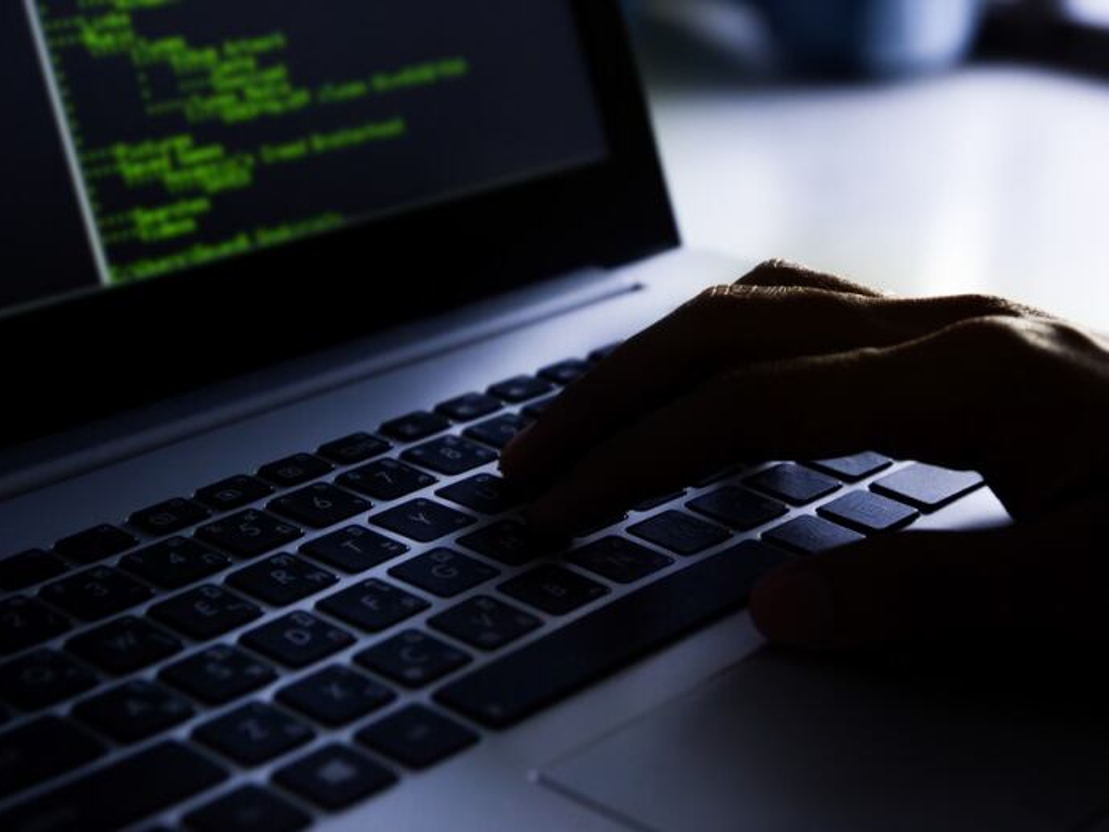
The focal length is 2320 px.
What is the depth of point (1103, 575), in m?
0.499
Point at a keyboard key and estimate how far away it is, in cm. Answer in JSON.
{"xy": [608, 637], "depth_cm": 50.3}
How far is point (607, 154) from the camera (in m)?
0.694
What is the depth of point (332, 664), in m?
0.488
